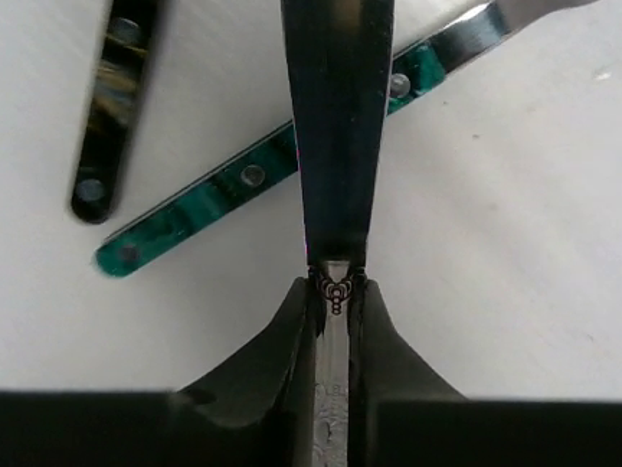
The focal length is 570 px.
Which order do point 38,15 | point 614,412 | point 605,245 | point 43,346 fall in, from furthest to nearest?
point 43,346
point 605,245
point 38,15
point 614,412

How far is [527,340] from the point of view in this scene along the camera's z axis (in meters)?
0.197

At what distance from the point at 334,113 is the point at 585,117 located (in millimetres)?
102

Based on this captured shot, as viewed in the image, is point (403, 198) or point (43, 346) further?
point (43, 346)

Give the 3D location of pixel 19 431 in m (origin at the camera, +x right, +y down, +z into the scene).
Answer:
(-0.017, 0.011, 0.034)

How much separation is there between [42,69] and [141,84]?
0.028 metres

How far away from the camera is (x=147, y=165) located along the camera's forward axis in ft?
0.556

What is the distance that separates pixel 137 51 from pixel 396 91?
68 mm

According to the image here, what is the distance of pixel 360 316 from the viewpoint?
11.1cm

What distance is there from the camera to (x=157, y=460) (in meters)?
0.037

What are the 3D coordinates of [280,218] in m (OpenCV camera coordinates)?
(-0.009, -0.005, 0.177)

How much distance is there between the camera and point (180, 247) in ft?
0.597

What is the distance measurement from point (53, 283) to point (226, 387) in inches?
5.16

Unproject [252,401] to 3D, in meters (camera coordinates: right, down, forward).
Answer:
(-0.007, 0.021, 0.071)

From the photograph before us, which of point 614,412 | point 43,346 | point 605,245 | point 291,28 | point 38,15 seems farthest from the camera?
point 43,346

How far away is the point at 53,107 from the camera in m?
0.163

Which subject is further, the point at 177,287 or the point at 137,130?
the point at 177,287

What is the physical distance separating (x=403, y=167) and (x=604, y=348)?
4.17 inches

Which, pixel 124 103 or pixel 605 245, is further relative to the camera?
pixel 605 245

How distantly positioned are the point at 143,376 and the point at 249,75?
0.376 feet

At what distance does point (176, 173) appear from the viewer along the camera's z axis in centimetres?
17.1

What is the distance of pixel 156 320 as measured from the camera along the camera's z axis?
0.640 ft

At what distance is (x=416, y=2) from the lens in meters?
0.147
